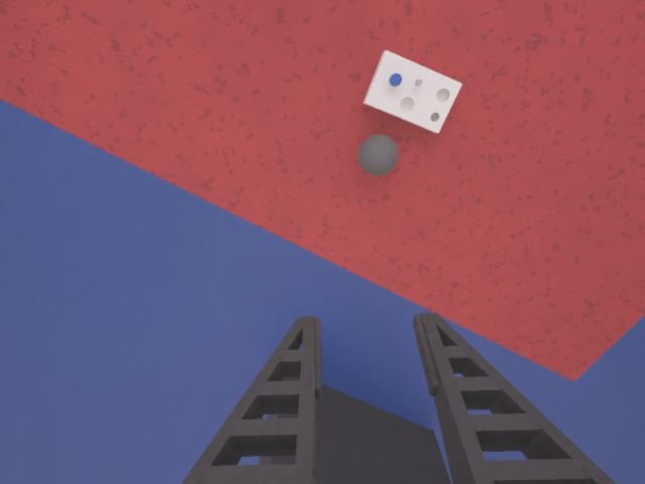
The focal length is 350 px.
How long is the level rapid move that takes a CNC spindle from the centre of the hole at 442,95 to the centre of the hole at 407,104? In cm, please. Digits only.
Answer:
3.4
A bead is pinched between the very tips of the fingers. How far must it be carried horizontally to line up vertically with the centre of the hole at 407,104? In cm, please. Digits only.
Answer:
8.4
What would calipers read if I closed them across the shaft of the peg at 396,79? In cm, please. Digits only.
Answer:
1.1
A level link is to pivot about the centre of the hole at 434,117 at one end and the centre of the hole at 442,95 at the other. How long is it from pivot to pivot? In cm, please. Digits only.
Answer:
2.0
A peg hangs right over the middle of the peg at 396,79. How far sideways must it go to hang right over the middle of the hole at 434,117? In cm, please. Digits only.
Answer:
5.2
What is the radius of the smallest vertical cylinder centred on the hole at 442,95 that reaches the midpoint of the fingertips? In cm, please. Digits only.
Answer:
11.6
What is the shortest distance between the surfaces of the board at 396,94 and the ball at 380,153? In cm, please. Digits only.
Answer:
2.0
